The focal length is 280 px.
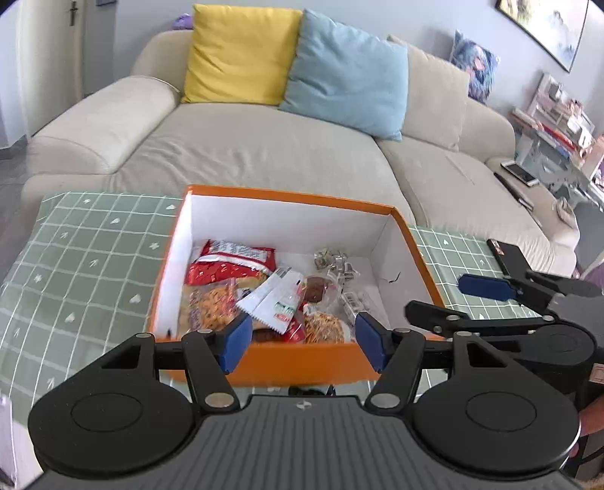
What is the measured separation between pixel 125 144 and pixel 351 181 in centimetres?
58.3

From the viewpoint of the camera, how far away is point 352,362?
10.03 inches

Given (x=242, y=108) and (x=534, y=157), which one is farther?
(x=534, y=157)

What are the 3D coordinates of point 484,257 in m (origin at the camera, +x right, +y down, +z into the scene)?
(0.433, 0.013, 0.574)

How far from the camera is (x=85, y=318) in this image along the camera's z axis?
0.28 meters

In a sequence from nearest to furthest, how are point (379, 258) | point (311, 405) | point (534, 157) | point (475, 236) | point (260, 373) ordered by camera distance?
point (311, 405)
point (260, 373)
point (379, 258)
point (475, 236)
point (534, 157)

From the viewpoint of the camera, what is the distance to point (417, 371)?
0.07m

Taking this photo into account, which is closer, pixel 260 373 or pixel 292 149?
pixel 260 373

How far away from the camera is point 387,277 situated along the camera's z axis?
407mm

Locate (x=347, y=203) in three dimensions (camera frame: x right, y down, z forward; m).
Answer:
(0.061, -0.068, 0.385)

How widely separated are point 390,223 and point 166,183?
43.8cm

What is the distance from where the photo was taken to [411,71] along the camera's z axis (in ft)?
2.88

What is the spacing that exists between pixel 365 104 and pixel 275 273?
756 millimetres

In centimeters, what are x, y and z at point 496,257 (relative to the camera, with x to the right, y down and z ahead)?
(48.0, 1.3, 58.2)

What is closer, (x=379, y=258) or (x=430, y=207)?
(x=379, y=258)

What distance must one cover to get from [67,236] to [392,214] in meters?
0.54

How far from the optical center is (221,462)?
41mm

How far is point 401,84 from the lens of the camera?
85.7 centimetres

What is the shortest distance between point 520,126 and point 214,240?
1855 millimetres

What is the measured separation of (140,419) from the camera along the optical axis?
0.05 metres

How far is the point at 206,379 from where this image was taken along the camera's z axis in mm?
69

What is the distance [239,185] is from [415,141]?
30.18 inches

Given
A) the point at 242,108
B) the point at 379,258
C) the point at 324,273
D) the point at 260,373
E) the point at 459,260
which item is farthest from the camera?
the point at 242,108
